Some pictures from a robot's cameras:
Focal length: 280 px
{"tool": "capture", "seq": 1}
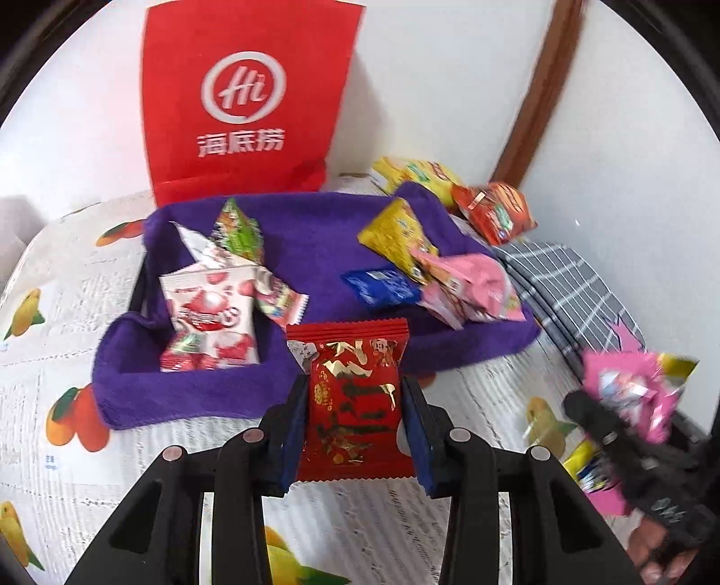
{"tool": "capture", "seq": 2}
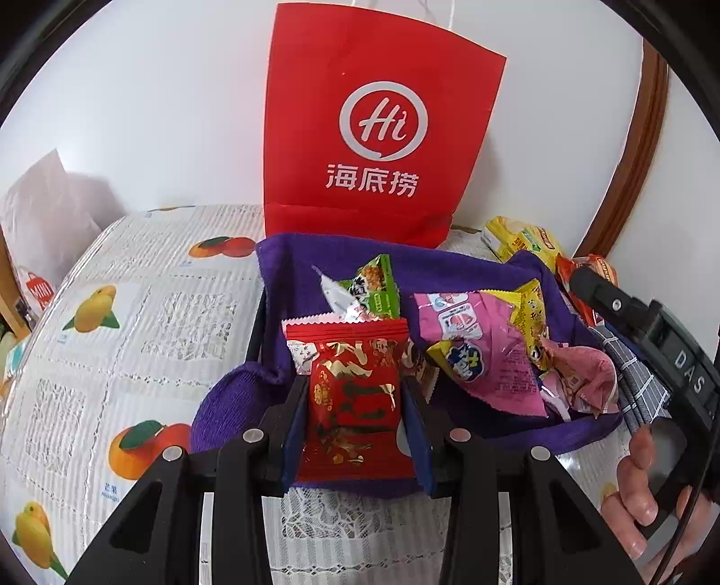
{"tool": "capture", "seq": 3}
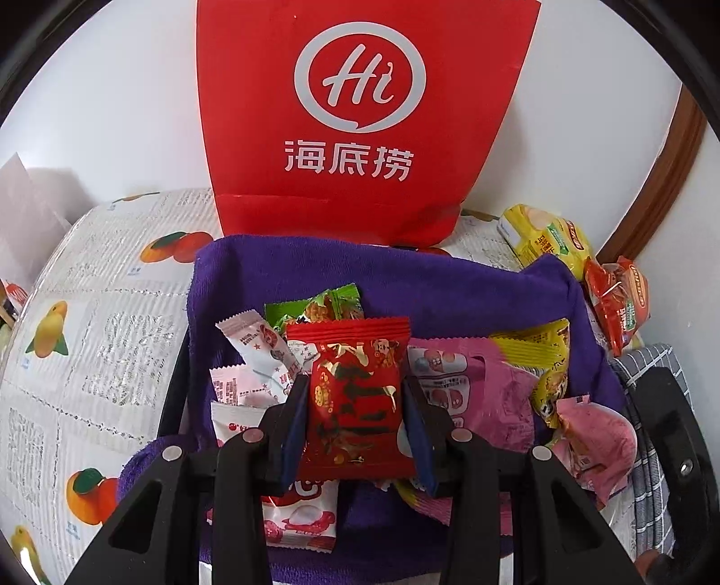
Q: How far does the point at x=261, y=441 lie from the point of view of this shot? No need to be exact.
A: about 7 cm
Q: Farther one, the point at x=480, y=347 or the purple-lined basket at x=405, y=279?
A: the purple-lined basket at x=405, y=279
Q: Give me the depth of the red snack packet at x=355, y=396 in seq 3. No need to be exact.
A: about 10 cm
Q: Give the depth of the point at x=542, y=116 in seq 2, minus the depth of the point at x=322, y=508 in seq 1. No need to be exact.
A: 16 cm
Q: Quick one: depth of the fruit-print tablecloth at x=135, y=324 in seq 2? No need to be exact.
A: about 19 cm
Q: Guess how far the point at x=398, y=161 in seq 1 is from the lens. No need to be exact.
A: about 38 cm
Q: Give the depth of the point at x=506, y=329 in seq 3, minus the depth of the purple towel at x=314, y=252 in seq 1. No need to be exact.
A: -5 cm
